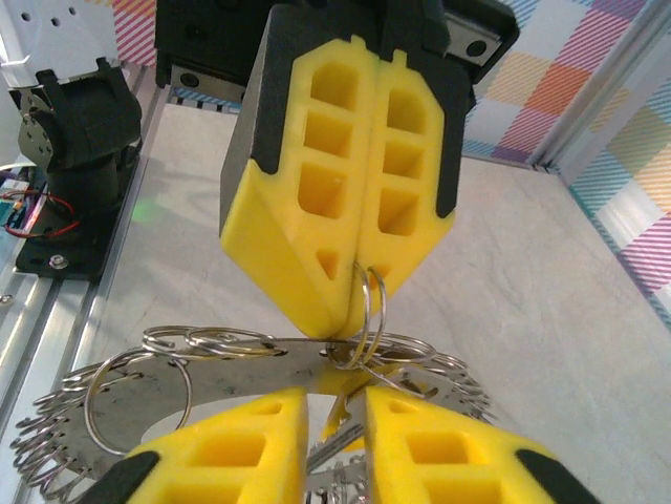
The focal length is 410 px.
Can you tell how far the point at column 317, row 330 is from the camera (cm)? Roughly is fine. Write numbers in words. Nine centimetres.
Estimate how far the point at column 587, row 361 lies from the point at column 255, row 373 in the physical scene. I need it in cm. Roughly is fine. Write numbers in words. Fifty-one centimetres.
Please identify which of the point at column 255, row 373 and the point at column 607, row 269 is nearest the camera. The point at column 255, row 373.
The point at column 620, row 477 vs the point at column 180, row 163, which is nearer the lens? The point at column 620, row 477.
